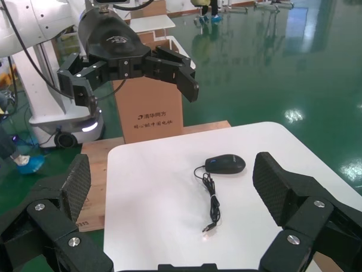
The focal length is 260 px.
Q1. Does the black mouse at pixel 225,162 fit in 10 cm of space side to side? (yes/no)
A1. Yes.

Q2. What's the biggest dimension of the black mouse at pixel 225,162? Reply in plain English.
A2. It's 10.3 cm long.

